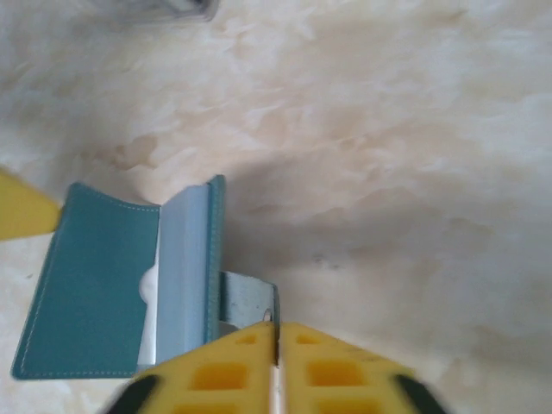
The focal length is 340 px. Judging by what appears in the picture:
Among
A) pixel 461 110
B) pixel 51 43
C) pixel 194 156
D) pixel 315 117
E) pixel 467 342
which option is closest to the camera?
pixel 467 342

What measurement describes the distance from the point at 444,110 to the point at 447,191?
4.4 cm

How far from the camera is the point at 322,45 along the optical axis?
0.21 m

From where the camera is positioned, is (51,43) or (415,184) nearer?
(415,184)

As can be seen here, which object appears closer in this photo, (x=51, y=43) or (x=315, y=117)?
(x=315, y=117)

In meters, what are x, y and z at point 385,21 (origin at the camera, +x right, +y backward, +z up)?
(0.065, -0.201, 0.113)

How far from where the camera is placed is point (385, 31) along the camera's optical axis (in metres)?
0.20

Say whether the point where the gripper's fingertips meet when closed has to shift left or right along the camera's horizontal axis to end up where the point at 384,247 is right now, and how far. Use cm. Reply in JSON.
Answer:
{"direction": "right", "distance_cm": 5.4}

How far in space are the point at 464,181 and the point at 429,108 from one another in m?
0.04

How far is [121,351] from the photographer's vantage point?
184 millimetres

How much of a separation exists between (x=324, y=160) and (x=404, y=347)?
105 mm

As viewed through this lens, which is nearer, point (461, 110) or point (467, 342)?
point (467, 342)

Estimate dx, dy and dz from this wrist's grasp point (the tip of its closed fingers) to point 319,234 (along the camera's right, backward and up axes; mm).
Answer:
(23, -93, 22)

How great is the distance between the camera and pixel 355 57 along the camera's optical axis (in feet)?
0.66

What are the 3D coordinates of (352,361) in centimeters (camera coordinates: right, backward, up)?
(1.6, -6.9, -3.1)

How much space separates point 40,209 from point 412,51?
0.22m

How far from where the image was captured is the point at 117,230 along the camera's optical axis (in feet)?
0.66

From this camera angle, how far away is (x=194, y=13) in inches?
10.19

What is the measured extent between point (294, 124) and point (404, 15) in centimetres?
9.0

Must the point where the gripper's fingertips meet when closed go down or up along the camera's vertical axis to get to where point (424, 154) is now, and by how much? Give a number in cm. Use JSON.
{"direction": "up", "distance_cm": 6.4}

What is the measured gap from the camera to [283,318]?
7.21 inches

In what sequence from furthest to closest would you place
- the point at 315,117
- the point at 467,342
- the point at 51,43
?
1. the point at 51,43
2. the point at 315,117
3. the point at 467,342

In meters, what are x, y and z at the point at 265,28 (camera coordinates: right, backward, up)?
(-0.008, -0.232, 0.125)

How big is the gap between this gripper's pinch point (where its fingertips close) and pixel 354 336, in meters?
0.09

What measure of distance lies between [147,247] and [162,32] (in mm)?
175

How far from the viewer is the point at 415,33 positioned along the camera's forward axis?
0.631ft

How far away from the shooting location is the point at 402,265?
0.17 meters
